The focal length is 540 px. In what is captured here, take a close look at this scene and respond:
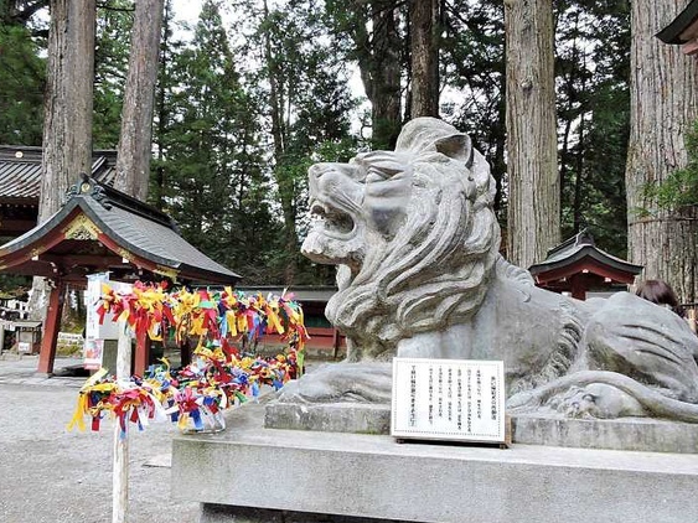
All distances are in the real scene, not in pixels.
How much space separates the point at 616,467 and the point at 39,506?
343 centimetres

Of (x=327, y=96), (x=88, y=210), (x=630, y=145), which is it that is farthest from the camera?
(x=327, y=96)

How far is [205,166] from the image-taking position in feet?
55.4

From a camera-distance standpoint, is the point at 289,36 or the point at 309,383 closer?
the point at 309,383

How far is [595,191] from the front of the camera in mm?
16679

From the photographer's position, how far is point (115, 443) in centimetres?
248

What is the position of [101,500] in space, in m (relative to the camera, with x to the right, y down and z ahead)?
(-1.64, 1.58, 3.52)

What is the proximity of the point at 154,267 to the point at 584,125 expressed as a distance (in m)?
12.7

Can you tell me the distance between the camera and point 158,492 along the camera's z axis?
369cm

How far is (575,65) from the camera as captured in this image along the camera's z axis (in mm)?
15261

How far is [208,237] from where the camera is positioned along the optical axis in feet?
57.7

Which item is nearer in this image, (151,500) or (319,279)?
(151,500)

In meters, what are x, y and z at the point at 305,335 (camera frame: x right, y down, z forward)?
(-0.21, 0.36, 2.66)

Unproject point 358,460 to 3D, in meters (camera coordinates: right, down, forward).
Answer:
(0.03, 0.61, 1.66)

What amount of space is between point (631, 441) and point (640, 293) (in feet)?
7.87

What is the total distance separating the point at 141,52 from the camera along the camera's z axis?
37.6 feet

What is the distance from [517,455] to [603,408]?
16.2 inches

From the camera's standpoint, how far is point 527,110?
7.33 meters

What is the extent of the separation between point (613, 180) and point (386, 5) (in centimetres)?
786

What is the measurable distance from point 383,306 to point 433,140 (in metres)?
0.76

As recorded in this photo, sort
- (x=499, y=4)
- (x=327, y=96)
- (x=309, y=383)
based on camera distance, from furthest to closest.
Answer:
1. (x=327, y=96)
2. (x=499, y=4)
3. (x=309, y=383)

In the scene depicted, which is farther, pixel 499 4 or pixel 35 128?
pixel 35 128

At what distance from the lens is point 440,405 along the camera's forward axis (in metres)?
1.79
